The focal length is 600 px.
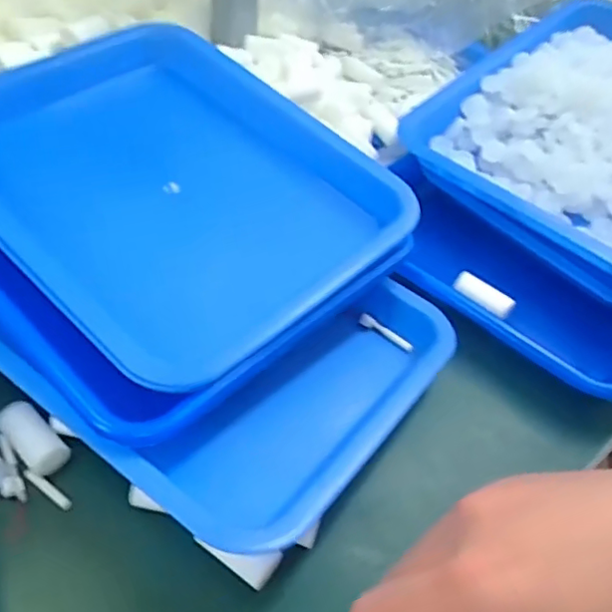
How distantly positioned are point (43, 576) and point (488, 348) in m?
0.292

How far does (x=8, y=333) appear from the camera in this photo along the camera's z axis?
12.43 inches

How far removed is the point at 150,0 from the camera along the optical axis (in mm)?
583

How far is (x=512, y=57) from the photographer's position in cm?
54.9

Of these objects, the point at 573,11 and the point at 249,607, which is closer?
the point at 249,607

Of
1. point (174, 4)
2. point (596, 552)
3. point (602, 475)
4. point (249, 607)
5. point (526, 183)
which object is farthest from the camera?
point (174, 4)

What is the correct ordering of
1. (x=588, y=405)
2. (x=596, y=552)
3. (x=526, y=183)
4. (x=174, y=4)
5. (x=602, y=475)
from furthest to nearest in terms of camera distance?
(x=174, y=4) > (x=526, y=183) > (x=588, y=405) > (x=602, y=475) > (x=596, y=552)

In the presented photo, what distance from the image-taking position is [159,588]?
30.4cm

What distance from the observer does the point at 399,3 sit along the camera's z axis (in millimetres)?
591

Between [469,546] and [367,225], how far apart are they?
0.245 metres

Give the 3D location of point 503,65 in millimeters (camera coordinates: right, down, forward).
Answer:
(180, -219, 546)

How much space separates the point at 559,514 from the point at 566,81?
1.472 feet

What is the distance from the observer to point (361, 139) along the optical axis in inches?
19.71

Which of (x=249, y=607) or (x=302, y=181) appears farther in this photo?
(x=302, y=181)

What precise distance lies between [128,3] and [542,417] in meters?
0.511

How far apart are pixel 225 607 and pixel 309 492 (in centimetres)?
7.0

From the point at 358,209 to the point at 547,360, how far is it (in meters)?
0.158

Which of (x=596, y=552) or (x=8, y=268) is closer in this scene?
(x=596, y=552)

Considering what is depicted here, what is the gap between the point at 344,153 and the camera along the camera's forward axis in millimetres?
420

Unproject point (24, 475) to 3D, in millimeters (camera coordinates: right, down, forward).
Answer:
(-152, 92, 325)

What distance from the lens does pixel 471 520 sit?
0.589ft

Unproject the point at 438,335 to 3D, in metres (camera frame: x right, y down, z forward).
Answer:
(0.086, 0.019, 0.394)

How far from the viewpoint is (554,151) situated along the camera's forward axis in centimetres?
48.3
